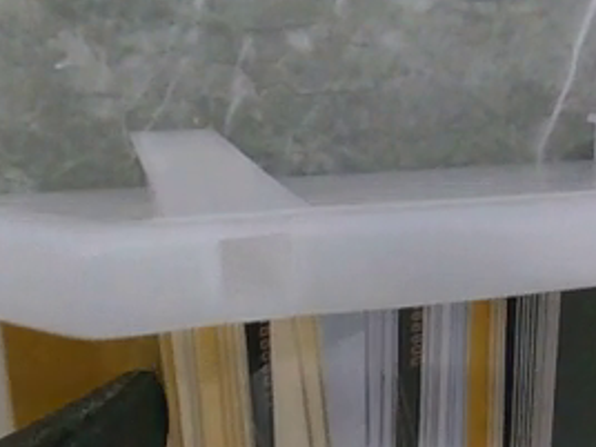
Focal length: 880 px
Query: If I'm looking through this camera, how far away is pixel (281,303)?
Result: approx. 9 centimeters
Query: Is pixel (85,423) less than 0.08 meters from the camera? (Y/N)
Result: N
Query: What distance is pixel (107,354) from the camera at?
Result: approx. 16 centimeters
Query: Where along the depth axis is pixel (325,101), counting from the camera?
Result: approx. 17 centimeters
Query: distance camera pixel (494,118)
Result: approx. 17 centimeters
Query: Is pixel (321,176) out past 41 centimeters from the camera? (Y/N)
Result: N
